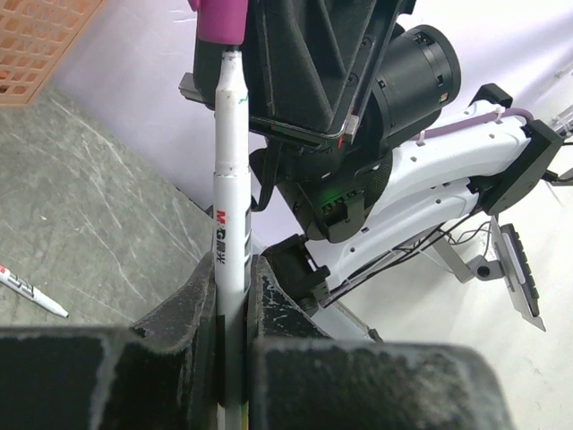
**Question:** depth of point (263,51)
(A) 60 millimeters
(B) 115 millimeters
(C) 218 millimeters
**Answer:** B

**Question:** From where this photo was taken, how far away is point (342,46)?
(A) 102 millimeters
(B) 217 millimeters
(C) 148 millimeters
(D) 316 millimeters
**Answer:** C

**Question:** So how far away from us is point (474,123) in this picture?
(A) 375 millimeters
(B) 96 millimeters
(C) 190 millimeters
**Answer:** A

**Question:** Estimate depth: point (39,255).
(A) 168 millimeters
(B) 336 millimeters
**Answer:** B

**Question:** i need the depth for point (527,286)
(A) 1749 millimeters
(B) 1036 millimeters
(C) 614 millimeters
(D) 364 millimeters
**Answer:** C

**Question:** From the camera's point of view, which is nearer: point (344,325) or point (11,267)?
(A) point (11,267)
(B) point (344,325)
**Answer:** A

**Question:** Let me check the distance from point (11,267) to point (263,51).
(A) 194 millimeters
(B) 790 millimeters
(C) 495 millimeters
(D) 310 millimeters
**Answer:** D

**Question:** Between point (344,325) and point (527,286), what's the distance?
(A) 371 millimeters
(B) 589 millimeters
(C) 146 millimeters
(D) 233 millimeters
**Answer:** A

